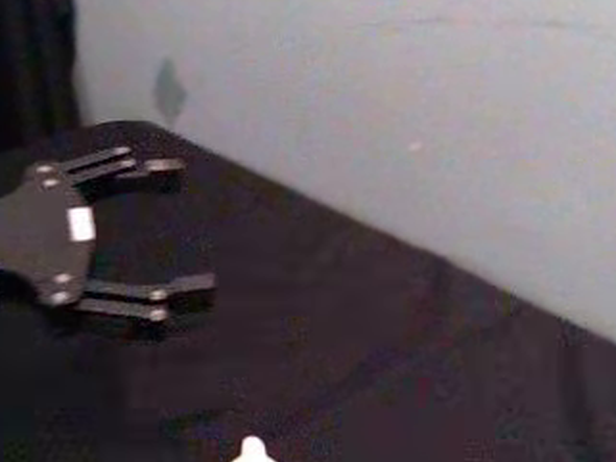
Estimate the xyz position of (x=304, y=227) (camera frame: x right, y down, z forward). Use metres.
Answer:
(-0.004, -0.003, 0.608)

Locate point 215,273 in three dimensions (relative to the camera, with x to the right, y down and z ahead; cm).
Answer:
(-6.9, 3.1, 55.3)

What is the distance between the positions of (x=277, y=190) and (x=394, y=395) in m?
0.282

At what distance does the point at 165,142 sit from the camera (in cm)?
77.7

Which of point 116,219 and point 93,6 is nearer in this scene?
point 116,219

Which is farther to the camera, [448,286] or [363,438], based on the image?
[448,286]

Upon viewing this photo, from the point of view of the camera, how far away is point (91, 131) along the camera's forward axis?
2.663ft

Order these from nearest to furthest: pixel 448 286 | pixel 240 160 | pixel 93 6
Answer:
pixel 448 286, pixel 240 160, pixel 93 6

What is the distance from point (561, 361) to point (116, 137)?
0.523 meters

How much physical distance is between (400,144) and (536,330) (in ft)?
0.548

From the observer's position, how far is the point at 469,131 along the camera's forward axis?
0.516m

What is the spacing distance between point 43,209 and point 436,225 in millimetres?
312

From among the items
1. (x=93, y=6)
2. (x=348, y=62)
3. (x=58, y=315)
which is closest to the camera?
(x=58, y=315)

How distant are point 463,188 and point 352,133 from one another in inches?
4.26

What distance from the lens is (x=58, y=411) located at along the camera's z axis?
0.419 meters

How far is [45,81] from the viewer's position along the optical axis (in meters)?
0.902

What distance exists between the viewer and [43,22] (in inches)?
34.37

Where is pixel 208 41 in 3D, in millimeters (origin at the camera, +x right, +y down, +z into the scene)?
(-94, -178, 708)

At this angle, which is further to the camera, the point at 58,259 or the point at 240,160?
the point at 240,160

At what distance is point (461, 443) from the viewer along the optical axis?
39.7 cm

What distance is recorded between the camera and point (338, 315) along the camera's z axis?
502 mm

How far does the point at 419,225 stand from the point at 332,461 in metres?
0.239

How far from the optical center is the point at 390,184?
589 millimetres
